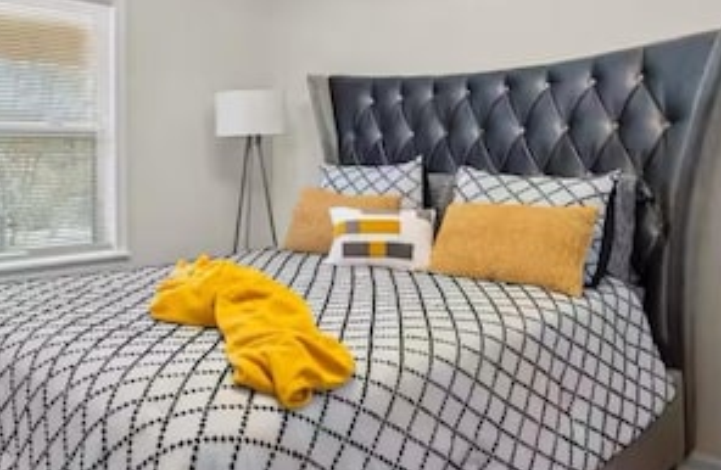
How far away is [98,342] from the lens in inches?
62.0

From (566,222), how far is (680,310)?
0.60 m

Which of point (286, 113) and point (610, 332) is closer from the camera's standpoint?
point (610, 332)

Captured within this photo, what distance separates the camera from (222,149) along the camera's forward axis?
402 cm

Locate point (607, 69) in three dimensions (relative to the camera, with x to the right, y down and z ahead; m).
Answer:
(0.95, -0.66, 2.80)

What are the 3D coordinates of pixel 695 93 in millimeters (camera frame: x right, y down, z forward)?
(1160, -506, 2555)

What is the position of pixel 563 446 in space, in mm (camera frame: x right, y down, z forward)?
(513, 536, 1936)

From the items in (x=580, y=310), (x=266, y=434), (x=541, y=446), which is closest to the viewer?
(x=266, y=434)

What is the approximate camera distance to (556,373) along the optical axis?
1992 millimetres

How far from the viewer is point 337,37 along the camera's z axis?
389 centimetres

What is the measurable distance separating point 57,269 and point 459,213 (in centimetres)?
194

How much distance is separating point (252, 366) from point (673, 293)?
1.87 meters

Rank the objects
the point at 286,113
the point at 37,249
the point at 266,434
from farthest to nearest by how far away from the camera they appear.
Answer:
the point at 286,113
the point at 37,249
the point at 266,434

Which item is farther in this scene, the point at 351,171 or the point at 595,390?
the point at 351,171

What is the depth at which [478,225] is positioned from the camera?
8.46 ft

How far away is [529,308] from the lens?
212 cm

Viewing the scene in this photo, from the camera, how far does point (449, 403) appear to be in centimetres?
160

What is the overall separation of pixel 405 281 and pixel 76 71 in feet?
6.69

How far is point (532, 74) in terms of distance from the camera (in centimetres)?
301

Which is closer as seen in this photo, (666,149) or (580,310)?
(580,310)

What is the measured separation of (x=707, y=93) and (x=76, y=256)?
9.12ft

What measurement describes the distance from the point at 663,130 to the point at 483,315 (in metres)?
1.18

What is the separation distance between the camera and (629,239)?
2629 millimetres
